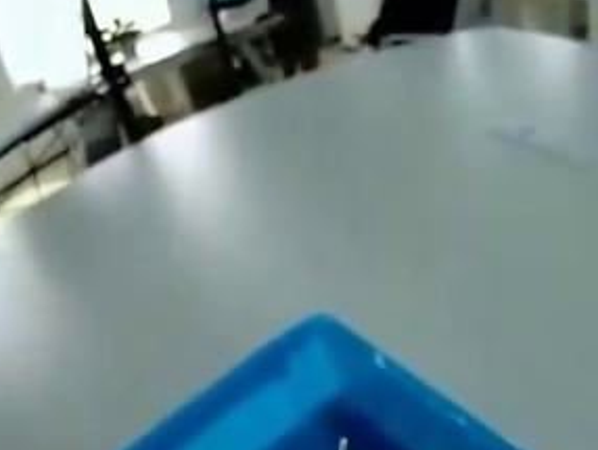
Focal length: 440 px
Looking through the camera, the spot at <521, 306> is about 0.243m away.
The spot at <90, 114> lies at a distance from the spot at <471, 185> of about 2.260m.
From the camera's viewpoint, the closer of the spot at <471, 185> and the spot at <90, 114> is the spot at <471, 185>.
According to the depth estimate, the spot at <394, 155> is 0.443m from the camera.
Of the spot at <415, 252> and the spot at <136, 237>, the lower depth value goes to the spot at <415, 252>.
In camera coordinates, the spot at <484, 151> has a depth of 0.418m.
